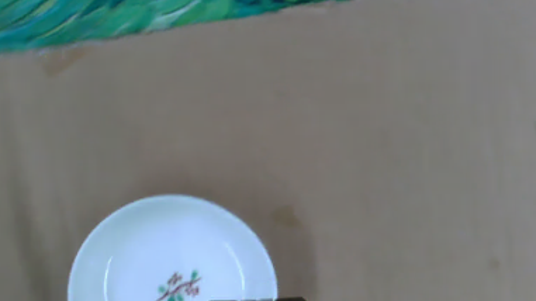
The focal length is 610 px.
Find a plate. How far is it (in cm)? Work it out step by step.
Location: (170, 256)
Endpoints: (67, 290), (255, 234)
Size in the image = √((255 - 67)² + (290 - 234)²) = 196 px
Real size ≈ 10.1 cm
Distance from the camera = focal length · real size / size in the image = 610 · 10.1 / 196 = 31.4 cm
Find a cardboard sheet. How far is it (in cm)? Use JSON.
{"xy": [421, 124], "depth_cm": 33.0}
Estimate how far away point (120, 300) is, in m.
0.33
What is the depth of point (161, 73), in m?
0.33
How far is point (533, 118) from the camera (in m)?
0.33
